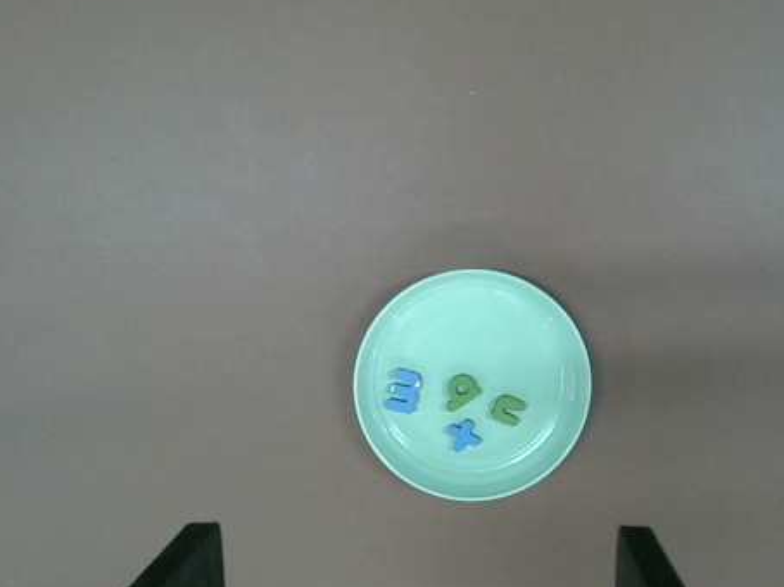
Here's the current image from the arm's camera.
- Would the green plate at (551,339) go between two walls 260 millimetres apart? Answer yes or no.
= yes
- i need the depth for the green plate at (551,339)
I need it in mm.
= 579
